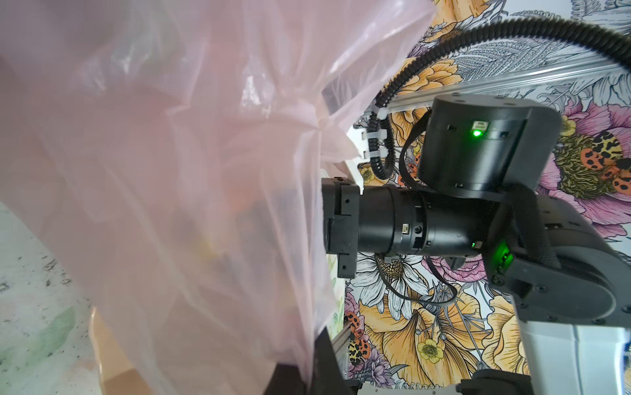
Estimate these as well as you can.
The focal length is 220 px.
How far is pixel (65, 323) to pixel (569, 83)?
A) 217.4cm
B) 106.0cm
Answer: B) 106.0cm
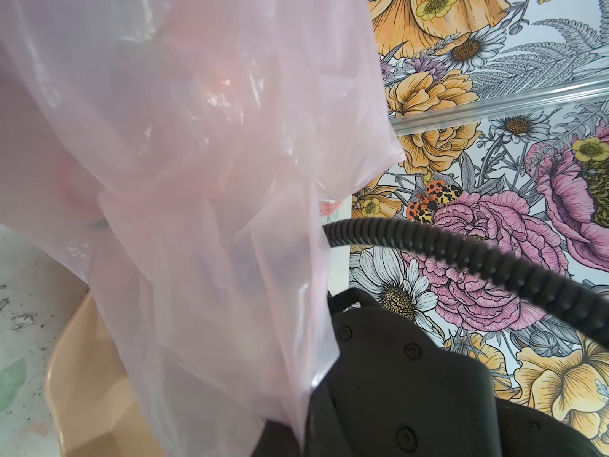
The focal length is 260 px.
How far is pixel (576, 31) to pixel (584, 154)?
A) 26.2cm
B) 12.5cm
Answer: A) 26.2cm
